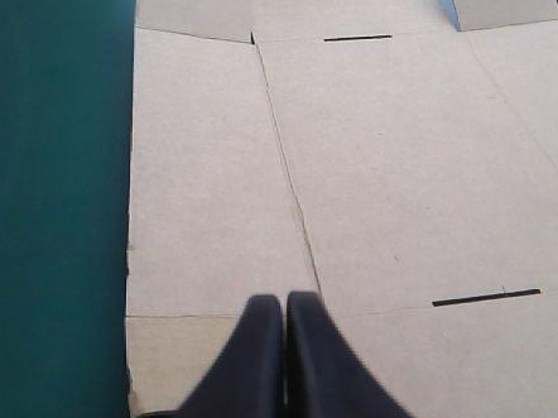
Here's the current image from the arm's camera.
how far ahead along the gripper direction is the box at (385, 155)
A: 147 millimeters B: 269 millimeters
B
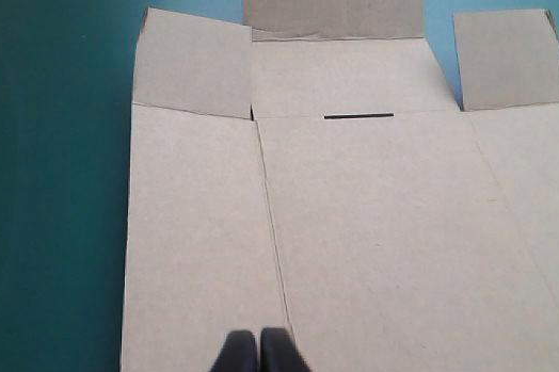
how far ahead along the gripper direction is the box at (376, 236)
A: 223 millimeters B: 137 millimeters
A
